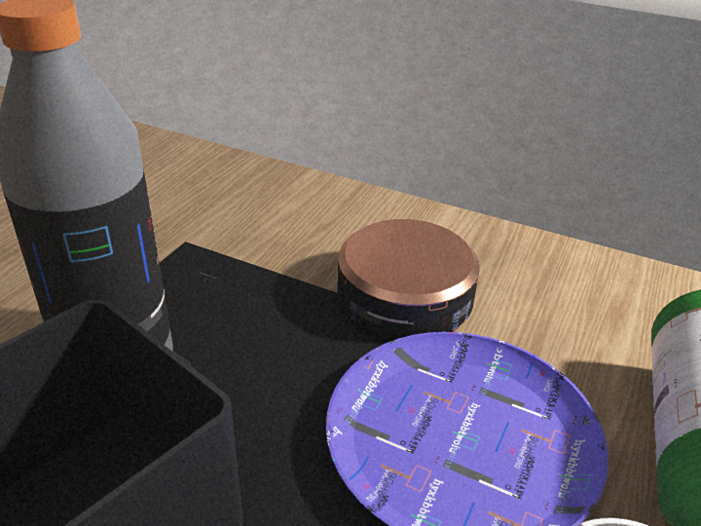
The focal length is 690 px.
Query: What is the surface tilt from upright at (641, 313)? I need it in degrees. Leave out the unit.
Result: 90
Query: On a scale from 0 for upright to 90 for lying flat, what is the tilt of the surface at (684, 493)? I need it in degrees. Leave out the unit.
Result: 16
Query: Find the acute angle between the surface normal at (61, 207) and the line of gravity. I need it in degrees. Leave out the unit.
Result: 89
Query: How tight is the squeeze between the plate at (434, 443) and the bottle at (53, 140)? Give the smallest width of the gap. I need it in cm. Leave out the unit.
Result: 9.7
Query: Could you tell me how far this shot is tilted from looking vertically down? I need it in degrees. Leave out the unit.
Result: 53
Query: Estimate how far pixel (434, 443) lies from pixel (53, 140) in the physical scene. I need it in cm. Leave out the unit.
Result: 22.2
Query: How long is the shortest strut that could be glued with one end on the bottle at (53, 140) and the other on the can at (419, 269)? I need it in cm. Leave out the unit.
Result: 10.1
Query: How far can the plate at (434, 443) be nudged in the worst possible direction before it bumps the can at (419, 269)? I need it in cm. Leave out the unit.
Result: 0.5
